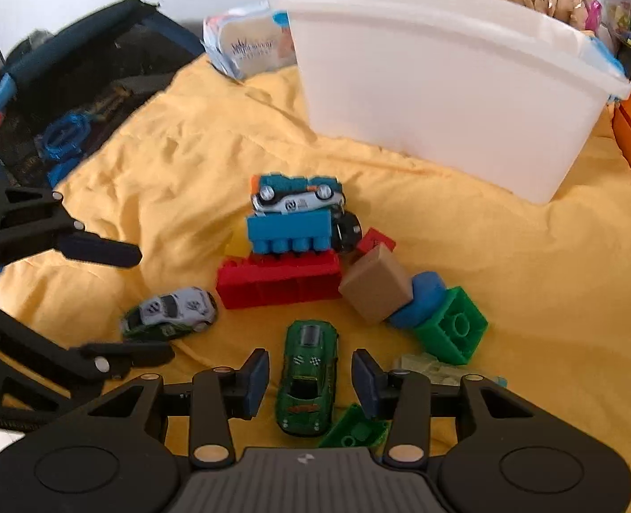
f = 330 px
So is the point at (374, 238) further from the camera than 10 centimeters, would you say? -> yes
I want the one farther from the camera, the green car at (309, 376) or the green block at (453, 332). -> green block
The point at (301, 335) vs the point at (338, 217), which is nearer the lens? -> point at (301, 335)
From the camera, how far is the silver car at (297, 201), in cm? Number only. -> 20.5
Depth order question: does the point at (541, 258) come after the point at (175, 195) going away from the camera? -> no
